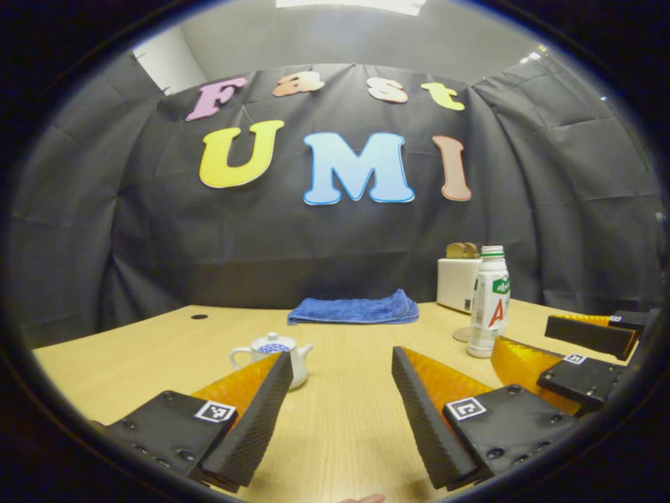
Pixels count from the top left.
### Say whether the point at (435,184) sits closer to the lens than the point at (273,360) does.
no

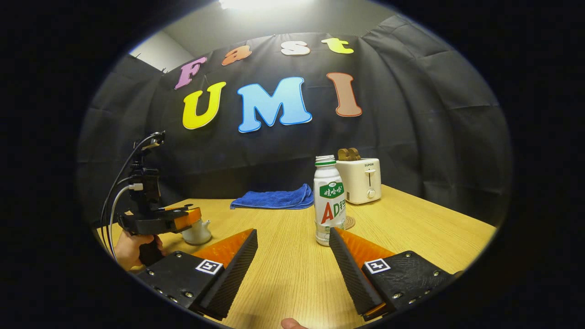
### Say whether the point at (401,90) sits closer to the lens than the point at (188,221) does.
no

